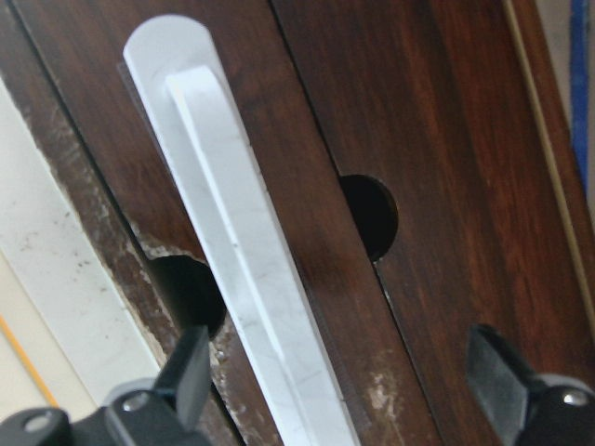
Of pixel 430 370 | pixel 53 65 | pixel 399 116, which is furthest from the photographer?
pixel 430 370

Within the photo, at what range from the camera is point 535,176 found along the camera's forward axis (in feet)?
0.656

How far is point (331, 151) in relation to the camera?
0.172 metres

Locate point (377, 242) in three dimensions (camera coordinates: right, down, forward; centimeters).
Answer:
(3.1, 0.9, 18.3)

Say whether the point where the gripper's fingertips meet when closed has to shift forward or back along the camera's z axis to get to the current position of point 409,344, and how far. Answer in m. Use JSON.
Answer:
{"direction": "forward", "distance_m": 0.034}

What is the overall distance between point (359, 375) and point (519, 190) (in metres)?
0.110

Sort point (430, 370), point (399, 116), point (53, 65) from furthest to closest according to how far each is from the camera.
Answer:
point (430, 370), point (399, 116), point (53, 65)

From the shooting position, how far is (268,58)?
0.160 m

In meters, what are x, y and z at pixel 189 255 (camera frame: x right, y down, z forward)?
(-0.042, 0.012, 0.159)

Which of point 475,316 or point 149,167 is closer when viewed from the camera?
point 149,167

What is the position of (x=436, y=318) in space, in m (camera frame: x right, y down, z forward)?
(0.059, 0.044, 0.196)

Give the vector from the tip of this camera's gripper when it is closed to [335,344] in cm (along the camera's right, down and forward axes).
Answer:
(0.1, 1.3, 2.3)

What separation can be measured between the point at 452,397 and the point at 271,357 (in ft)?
0.343

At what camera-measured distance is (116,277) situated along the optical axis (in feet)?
0.500

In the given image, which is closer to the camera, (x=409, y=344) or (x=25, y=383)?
(x=25, y=383)

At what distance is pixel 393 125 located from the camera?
178mm

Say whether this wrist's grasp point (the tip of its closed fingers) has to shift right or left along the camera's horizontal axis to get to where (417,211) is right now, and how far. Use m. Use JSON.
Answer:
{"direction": "right", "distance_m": 0.037}

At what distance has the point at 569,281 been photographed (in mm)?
214

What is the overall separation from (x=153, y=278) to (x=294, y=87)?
8.7cm

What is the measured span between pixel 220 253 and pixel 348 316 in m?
0.065

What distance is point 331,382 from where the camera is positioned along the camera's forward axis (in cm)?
15.0

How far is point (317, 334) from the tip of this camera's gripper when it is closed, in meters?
0.012

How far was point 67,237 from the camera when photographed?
0.154 meters

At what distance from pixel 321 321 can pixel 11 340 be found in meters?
0.114

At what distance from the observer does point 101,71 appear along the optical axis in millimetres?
144

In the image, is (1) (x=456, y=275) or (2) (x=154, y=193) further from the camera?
(1) (x=456, y=275)

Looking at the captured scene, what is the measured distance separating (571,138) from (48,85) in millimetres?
216
